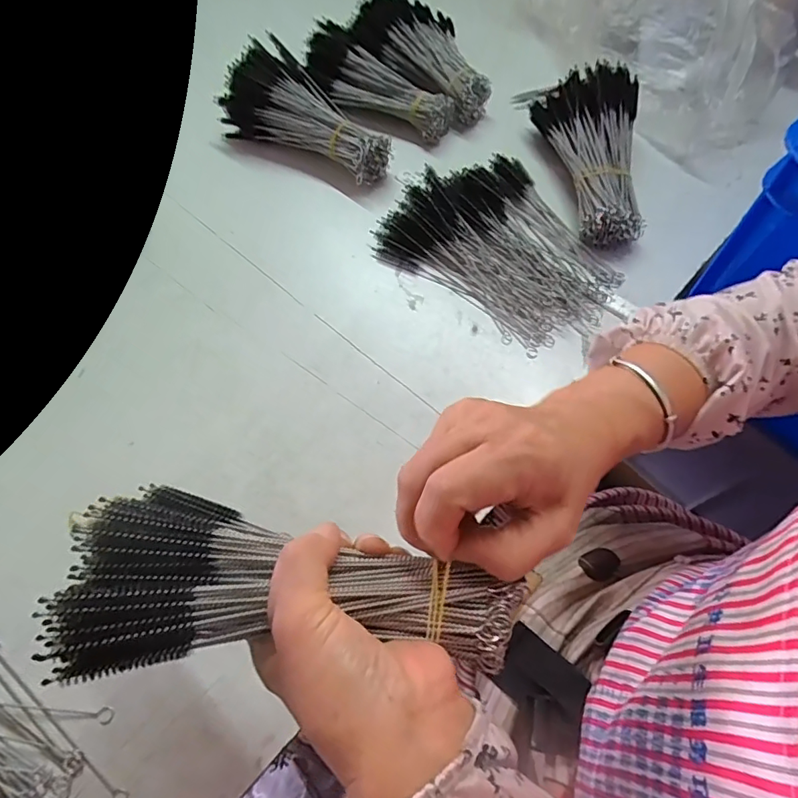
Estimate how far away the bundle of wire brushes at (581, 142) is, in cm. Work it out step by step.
Opposite edges: (597, 60), (603, 249)
Actual span ≈ 19.8 cm
Apparent span = √((603 - 597)² + (249 - 60)²) = 189 px
Focal length ≈ 500 px
Depth = focal length × actual span / apparent span = 500 × 19.8 / 189 = 52.4 cm
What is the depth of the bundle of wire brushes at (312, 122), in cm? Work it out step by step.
Opposite edges: (225, 82), (391, 143)
Actual span ≈ 19.7 cm
Apparent span = √((391 - 225)² + (143 - 82)²) = 177 px
Depth = focal length × actual span / apparent span = 500 × 19.7 / 177 = 55.6 cm
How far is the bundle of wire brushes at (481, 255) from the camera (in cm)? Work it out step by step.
Opposite edges: (403, 188), (602, 313)
Actual span ≈ 23.6 cm
Apparent span = √((602 - 403)² + (313 - 188)²) = 235 px
Depth = focal length × actual span / apparent span = 500 × 23.6 / 235 = 50.2 cm
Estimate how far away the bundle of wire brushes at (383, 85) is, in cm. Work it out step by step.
Opposite edges: (308, 39), (447, 133)
Actual span ≈ 20.1 cm
Apparent span = √((447 - 308)² + (133 - 39)²) = 168 px
Depth = focal length × actual span / apparent span = 500 × 20.1 / 168 = 59.8 cm
